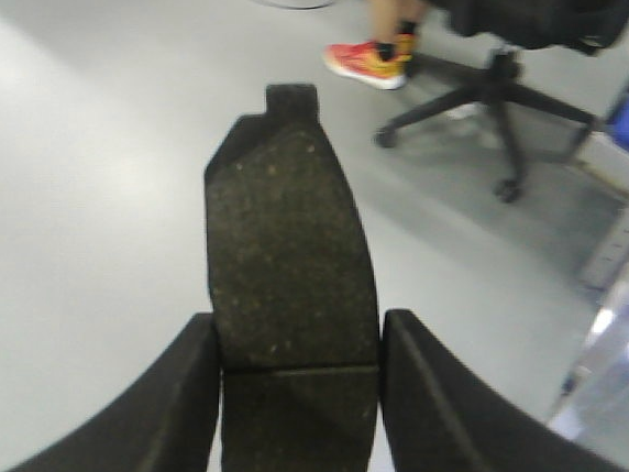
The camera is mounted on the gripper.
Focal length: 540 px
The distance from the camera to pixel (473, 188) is 147.1 cm.
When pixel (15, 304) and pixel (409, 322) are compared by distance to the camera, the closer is pixel (409, 322).
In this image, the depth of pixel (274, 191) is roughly 10.9 cm.
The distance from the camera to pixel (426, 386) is 8.9 cm.
